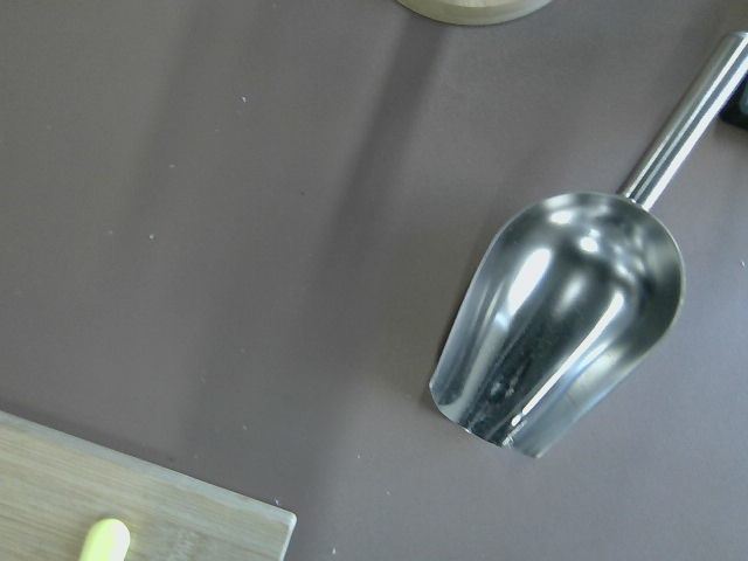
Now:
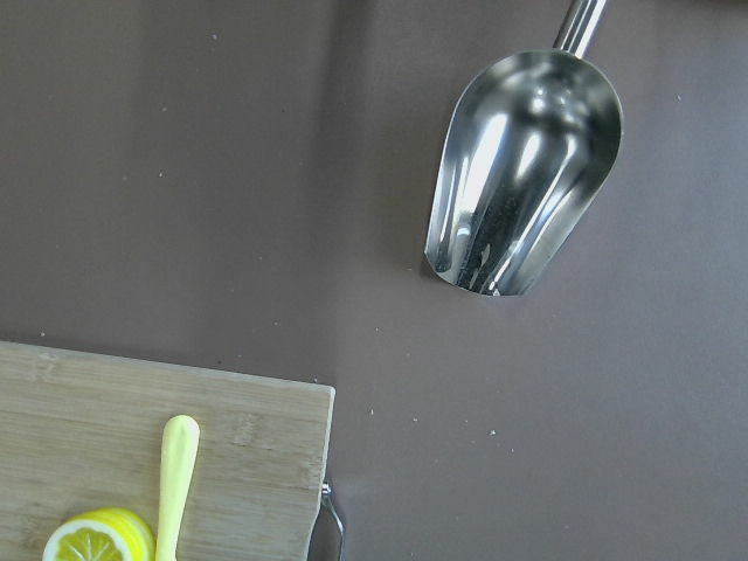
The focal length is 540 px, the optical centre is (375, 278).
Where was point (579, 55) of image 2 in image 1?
[646, 207]
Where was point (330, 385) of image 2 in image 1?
[292, 511]
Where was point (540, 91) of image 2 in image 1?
[593, 232]
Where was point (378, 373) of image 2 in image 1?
[350, 508]
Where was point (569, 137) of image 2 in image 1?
[618, 289]
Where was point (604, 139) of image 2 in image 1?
[658, 302]
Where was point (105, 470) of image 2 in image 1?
out of view
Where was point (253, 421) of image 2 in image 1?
[193, 540]
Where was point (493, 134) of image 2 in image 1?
[533, 268]
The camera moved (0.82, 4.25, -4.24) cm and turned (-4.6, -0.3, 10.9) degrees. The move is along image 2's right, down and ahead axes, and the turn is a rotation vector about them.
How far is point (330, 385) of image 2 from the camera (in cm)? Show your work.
In image 1: (292, 511)
Lens distortion: small
Without the rotation = (292, 511) rotated by (4.6, 0.3, -10.9) degrees = (337, 472)
Shift in y = 472 − 385 = 87 px
Pixels from centre = 472 − 278 = 194 px
Depth = (focal length × move down − pixels from centre × move ahead) / shift = (540 × 4.25 − 194 × (-4.24)) / 87 = (2295 − (-822.56)) / 87 = 3117.56 / 87 = 35.8 cm
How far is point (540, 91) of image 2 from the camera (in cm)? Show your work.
In image 1: (593, 232)
Lens distortion: small
Without the rotation = (593, 232) rotated by (4.6, 0.3, -10.9) degrees = (582, 147)
Shift in y = 147 − 91 = 56 px
Pixels from centre = 147 − 278 = -131 px
Depth = (focal length × move down − pixels from centre × move ahead) / shift = (540 × 4.25 − (-131) × (-4.24)) / 56 = (2295 − 555.44) / 56 = 1739.56 / 56 = 31.1 cm
